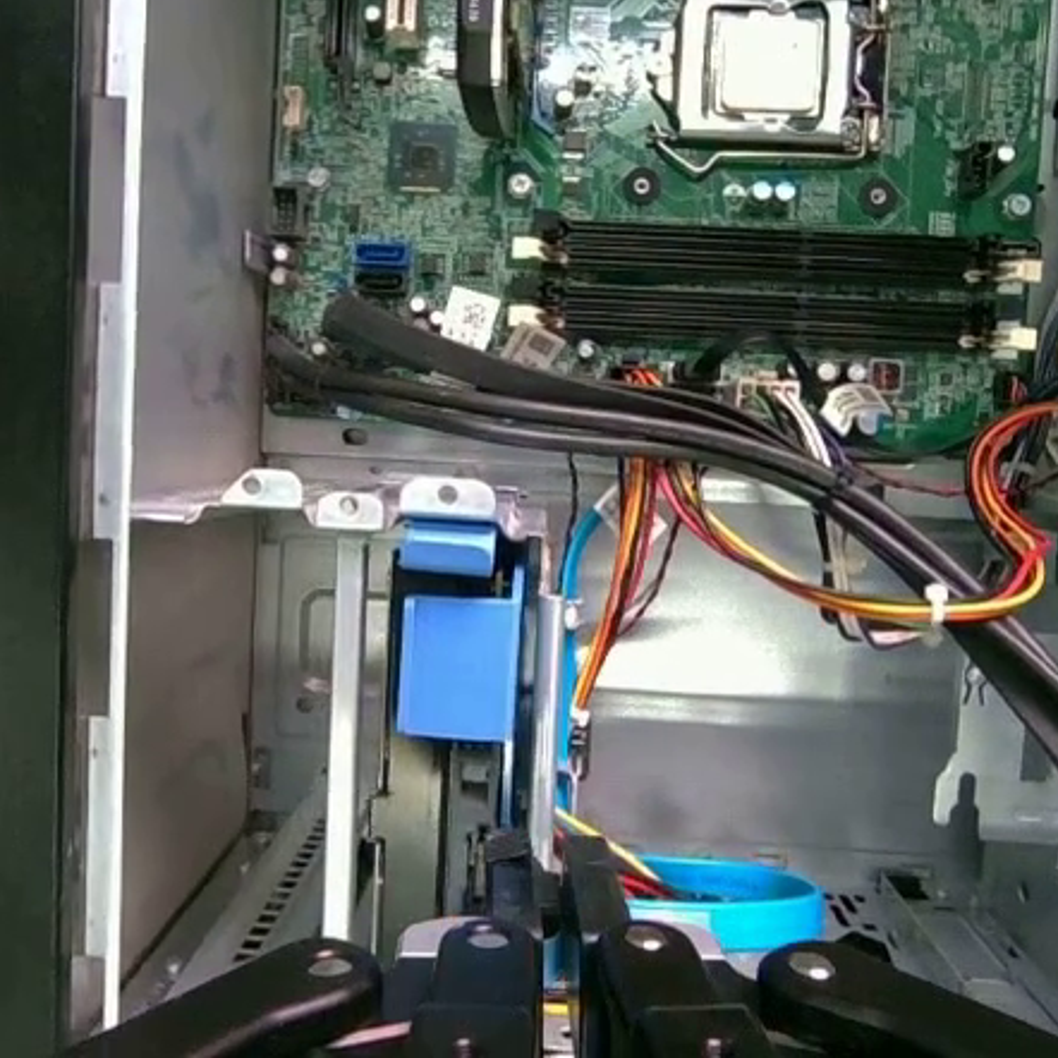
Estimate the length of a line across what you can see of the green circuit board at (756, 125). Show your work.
Actual size ≈ 24.5 cm
Edge pixels: (278, 125), (1042, 125)
Apparent size = 1042 - 278 = 764 px
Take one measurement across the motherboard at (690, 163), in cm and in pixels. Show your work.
Actual size ≈ 24.7 cm
Edge pixels: (275, 142), (1037, 182)
Apparent size = √((1037 - 275)² + (182 - 142)²) = 763 px
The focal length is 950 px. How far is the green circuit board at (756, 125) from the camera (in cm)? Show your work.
Depth = focal length × actual size / apparent size = 950 × 24.5 / 764 = 30.5 cm
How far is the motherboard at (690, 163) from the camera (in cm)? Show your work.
Depth = focal length × actual size / apparent size = 950 × 24.7 / 763 = 30.8 cm
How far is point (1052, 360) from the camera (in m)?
0.292
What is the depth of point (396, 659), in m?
0.179
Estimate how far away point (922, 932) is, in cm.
28.6
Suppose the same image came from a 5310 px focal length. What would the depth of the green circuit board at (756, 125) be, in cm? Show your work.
Depth = focal length × actual size / apparent size = 5310 × 24.5 / 764 = 170.3 cm
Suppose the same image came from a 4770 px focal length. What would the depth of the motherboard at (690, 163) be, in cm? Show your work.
Depth = focal length × actual size / apparent size = 4770 × 24.7 / 763 = 154.4 cm
